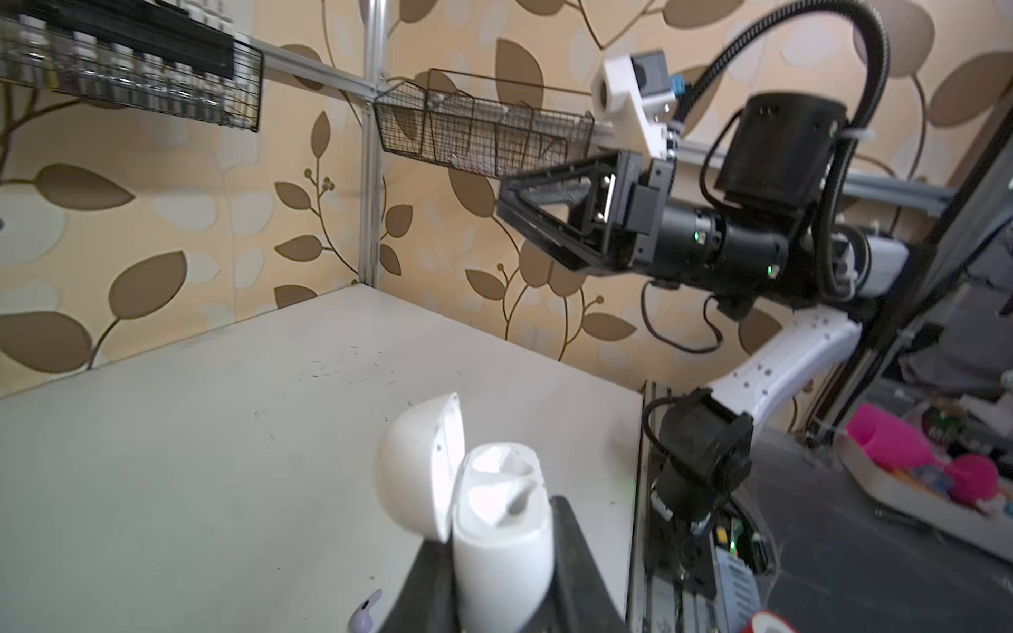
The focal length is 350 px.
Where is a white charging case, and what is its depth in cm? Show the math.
Position in the image: (476, 497)
Edges: (432, 540), (540, 469)
Span in pixels = √((540 − 432)² + (540 − 469)²) = 129 px
Actual span ≈ 2.6 cm
Distance = focal length × actual span ÷ span in pixels = 350 × 2.6 ÷ 129 = 7.1 cm
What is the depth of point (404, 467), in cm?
7.6
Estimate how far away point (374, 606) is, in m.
0.29
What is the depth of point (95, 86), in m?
0.32
